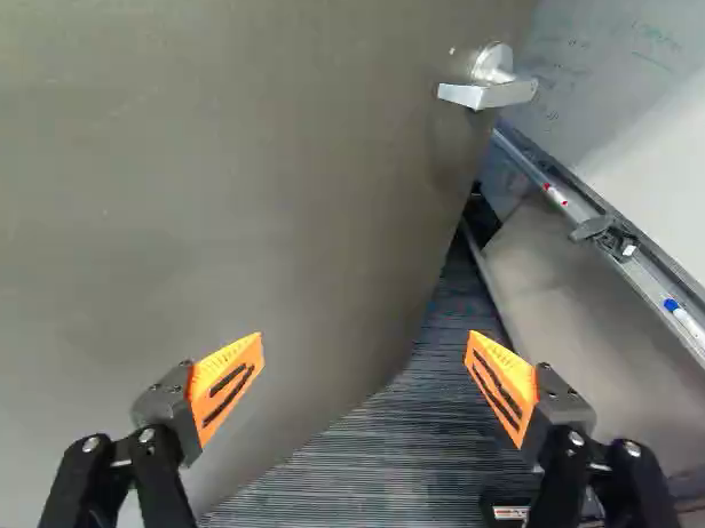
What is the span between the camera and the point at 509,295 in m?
1.354

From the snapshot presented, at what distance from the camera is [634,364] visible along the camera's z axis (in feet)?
2.468

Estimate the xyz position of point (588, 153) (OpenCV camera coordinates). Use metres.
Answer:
(0.728, -0.340, 0.833)

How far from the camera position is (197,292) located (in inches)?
13.59

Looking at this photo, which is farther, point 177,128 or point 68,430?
point 68,430

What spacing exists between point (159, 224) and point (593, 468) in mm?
355

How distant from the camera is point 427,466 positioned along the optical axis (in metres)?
0.915

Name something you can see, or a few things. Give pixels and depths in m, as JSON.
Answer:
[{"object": "lever handle", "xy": [485, 94], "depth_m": 0.340}]

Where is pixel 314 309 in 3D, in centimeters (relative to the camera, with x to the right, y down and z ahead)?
(-7.1, 8.4, 50.4)

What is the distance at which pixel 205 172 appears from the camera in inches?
10.76

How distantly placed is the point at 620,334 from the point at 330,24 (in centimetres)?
109.9

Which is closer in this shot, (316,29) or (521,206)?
(316,29)

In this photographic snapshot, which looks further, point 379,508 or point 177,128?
point 379,508

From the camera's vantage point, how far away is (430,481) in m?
0.886

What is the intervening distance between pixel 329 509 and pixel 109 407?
2.576ft

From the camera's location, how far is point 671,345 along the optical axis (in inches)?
26.23

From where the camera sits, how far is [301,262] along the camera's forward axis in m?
0.415

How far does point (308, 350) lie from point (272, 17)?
0.520 metres
